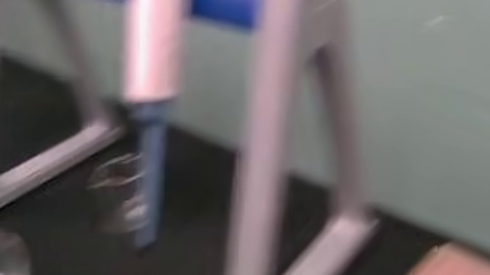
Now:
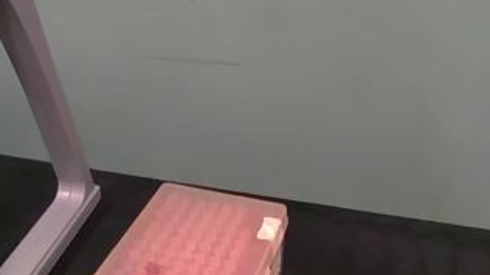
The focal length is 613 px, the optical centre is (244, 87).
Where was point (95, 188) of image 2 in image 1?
[374, 221]
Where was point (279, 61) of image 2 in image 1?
out of view
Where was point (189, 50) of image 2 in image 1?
[469, 84]
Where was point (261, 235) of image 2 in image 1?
out of view
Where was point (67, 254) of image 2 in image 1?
out of view
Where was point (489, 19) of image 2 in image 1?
out of view
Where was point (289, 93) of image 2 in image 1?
out of view
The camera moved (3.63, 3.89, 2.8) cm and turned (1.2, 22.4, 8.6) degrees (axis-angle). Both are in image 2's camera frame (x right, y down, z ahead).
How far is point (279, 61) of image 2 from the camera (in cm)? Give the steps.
Match in image 1: out of view, so can't triangulate
Depth by eye: about 72.3 cm
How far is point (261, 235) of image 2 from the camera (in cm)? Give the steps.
Match in image 1: out of view, so can't triangulate
Depth by eye: about 34.5 cm
